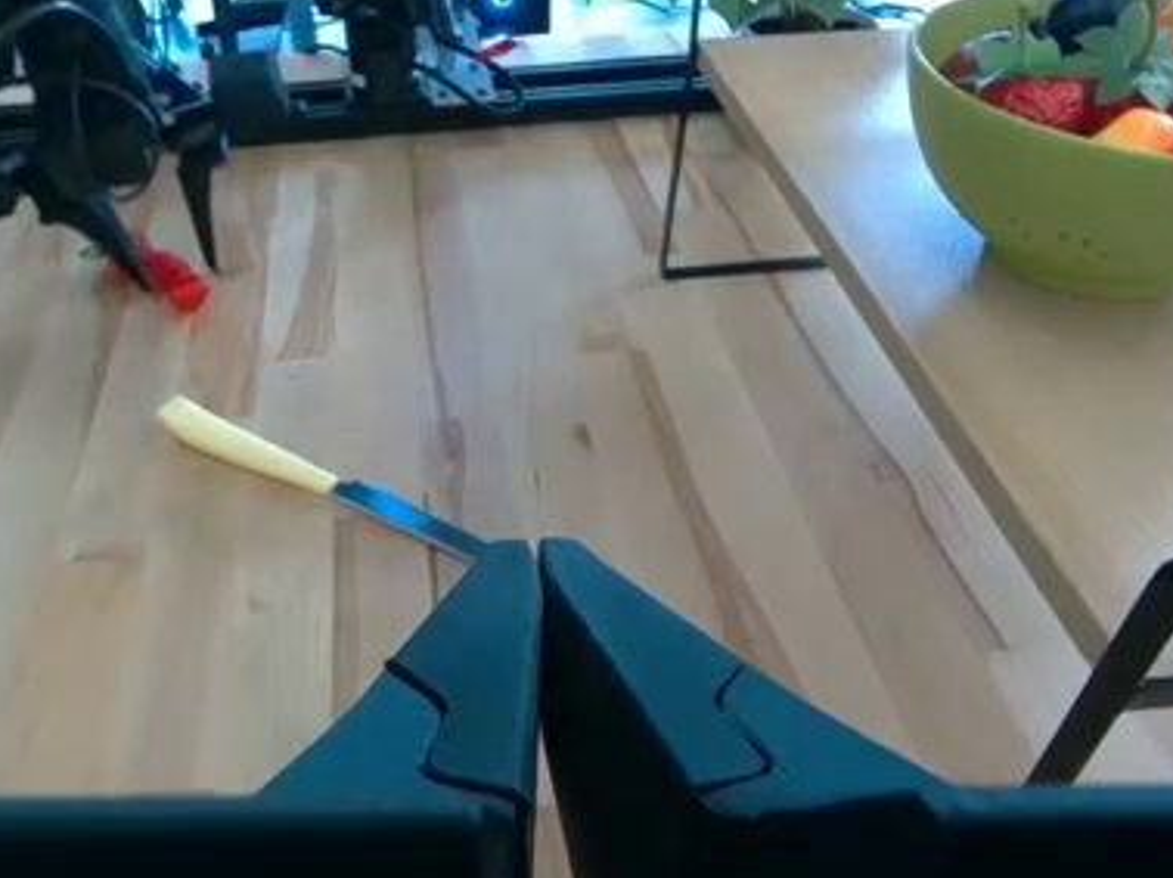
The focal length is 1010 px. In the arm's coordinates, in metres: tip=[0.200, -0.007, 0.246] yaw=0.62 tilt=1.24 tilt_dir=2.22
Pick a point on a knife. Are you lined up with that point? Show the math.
Knife: at (311, 476)
Going straight down, the gripper lands: below the image
Offset right in the image ≈ -0.101 m
Offset up in the image ≈ 0.290 m
Image right, in the arm's axes = (cos(yaw), sin(yaw)) = (cos(0.62), sin(0.62)) = (0.814, 0.581)
Image up, in the arm's axes = (-sin(yaw), cos(yaw)) = (-0.581, 0.814)
Move = offset right × image right + offset up × image up = -0.101 × (0.814, 0.581) + 0.290 × (-0.581, 0.814) = (-0.251, 0.177) m
New position = tip + move = (0.200, -0.007) + (-0.251, 0.177) = (-0.051, 0.170) m
Distance to move = √((-0.251)² + 0.177²) = 0.307 m
Lined up (within 0.02 m)? 0.307 ≥ 0.02, so no
